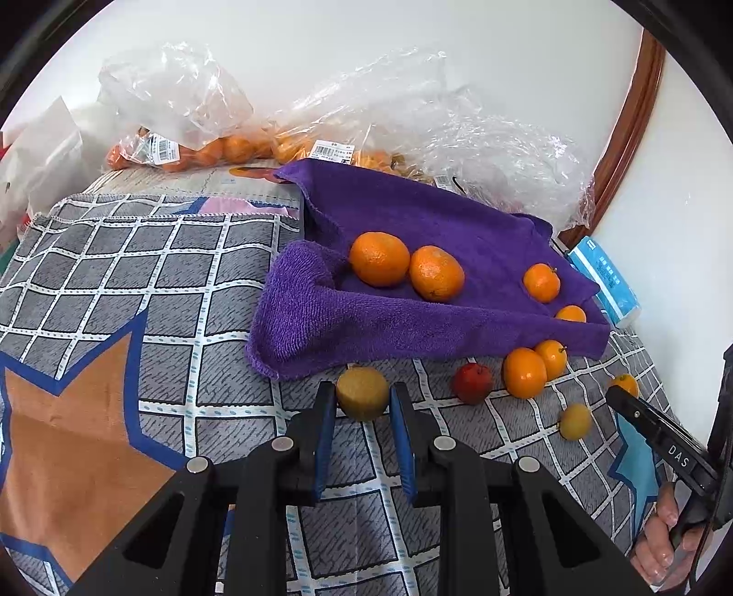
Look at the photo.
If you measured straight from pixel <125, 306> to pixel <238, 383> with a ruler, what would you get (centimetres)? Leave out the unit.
9.2
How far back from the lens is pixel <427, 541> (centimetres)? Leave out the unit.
9.1
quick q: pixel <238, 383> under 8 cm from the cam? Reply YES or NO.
NO
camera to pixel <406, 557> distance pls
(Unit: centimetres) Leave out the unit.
8.2
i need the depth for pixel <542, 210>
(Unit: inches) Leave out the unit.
17.0
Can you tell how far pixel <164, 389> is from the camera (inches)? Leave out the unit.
4.1
